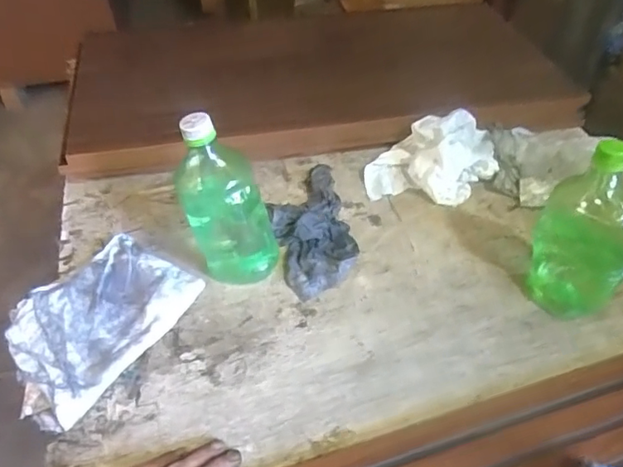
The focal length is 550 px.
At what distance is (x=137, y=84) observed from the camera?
851mm

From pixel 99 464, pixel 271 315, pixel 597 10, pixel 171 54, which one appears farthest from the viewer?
pixel 597 10

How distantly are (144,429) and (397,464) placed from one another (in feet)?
0.76

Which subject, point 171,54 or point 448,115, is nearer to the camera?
point 448,115

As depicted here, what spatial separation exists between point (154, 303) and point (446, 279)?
1.080ft

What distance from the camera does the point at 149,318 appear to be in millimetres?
581

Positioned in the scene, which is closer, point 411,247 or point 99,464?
point 99,464

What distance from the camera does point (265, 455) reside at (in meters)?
0.49

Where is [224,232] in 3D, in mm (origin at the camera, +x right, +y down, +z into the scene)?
(-91, -1, 570)

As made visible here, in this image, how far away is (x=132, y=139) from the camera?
72.0 cm

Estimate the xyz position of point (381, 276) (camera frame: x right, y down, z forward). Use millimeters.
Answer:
(82, 50, 635)

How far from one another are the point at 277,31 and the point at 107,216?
1.617 ft

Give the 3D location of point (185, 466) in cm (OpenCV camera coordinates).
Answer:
(-10.5, 19.4, 45.4)

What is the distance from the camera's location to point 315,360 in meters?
0.55

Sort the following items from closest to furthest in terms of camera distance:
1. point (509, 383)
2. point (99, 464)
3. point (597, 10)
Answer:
point (99, 464)
point (509, 383)
point (597, 10)

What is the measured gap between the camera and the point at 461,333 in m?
0.58

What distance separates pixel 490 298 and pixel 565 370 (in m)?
0.11

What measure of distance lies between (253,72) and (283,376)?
0.53 meters

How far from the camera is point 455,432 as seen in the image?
49.0 cm

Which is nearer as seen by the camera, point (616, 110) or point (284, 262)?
point (284, 262)

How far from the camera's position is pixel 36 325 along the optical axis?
569mm

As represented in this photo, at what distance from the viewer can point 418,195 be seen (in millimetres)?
722

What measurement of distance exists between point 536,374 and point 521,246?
17.6 cm
